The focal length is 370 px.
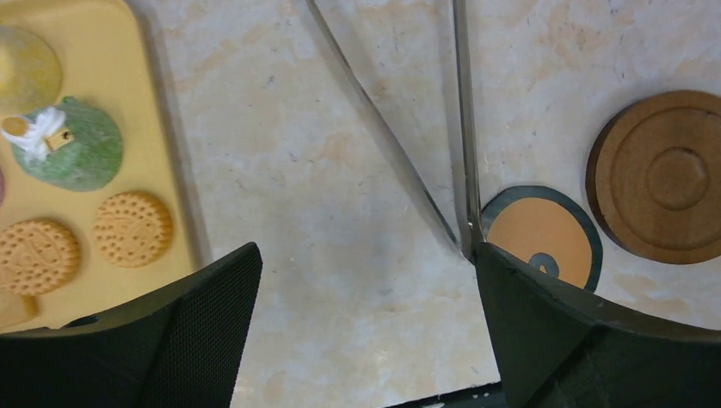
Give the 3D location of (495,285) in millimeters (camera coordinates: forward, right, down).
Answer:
(126, 46, 28)

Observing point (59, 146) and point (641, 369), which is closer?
point (641, 369)

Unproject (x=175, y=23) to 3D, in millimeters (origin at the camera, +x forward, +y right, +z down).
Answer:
(244, -122, -118)

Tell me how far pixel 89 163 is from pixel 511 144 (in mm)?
263

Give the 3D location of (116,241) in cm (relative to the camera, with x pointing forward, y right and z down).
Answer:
(23.7, -15.5, 2.4)

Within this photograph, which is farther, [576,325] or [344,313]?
[344,313]

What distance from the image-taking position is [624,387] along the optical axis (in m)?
0.063

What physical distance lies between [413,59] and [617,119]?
135mm

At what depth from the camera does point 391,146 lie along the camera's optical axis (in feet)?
0.798

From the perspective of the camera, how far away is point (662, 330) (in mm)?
64

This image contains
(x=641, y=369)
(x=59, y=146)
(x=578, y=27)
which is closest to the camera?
(x=641, y=369)

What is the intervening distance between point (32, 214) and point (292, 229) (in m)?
0.174

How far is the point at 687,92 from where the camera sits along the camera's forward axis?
227 mm

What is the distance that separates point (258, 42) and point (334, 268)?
0.512 feet

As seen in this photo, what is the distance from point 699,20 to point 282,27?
27.0cm

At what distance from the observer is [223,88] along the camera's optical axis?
0.245 metres

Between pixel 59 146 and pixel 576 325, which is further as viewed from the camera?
pixel 59 146

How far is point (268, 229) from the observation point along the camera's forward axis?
0.813 feet

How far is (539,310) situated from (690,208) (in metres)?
0.217

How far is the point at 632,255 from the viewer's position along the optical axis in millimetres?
242

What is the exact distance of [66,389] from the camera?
0.184ft

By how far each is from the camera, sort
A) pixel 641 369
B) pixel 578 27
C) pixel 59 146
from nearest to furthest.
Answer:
pixel 641 369
pixel 59 146
pixel 578 27

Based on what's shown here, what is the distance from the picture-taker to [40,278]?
235 millimetres
